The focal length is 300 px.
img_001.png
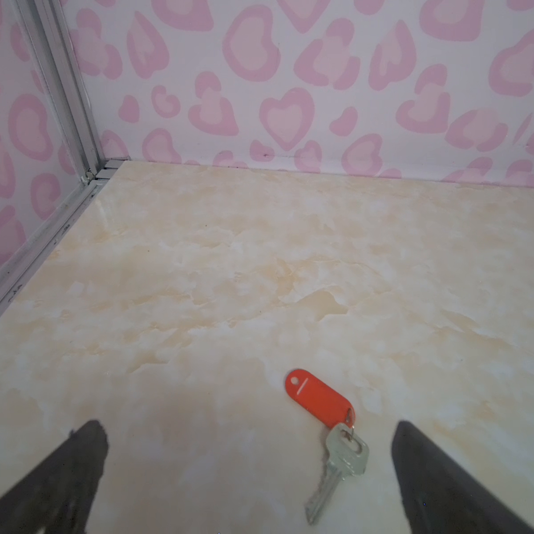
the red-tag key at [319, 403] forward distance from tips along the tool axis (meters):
0.076
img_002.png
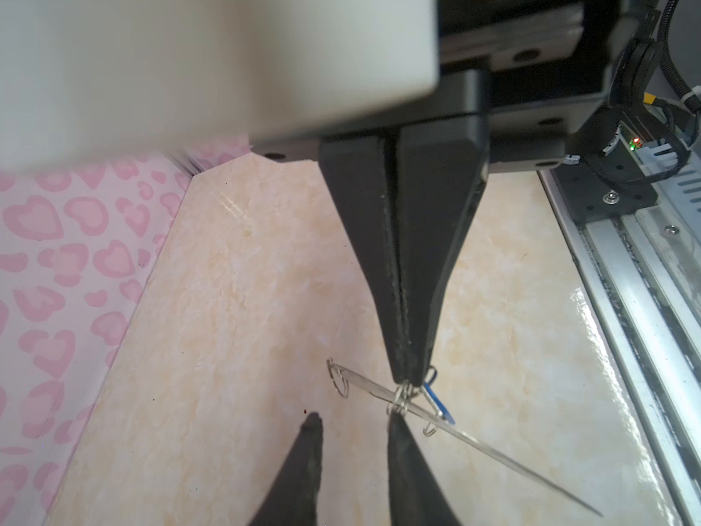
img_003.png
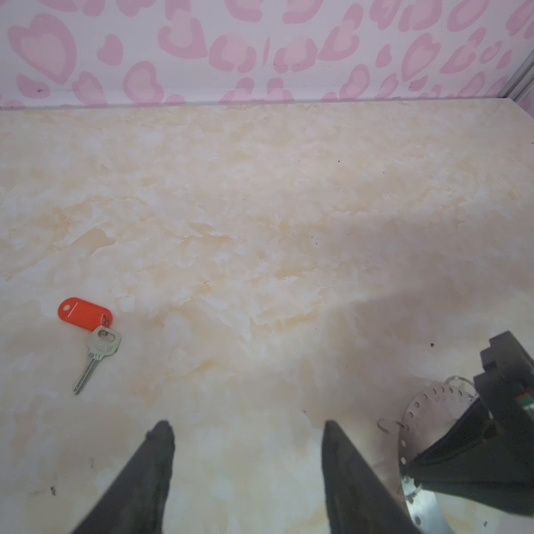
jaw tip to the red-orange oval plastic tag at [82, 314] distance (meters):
0.225
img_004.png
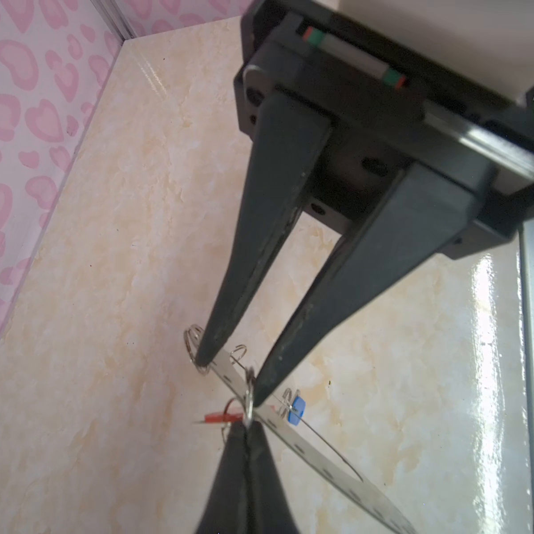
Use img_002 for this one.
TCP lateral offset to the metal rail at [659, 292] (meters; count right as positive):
+0.273
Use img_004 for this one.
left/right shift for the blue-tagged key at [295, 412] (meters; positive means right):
+0.058
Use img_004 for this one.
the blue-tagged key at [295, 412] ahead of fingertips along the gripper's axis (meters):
0.162
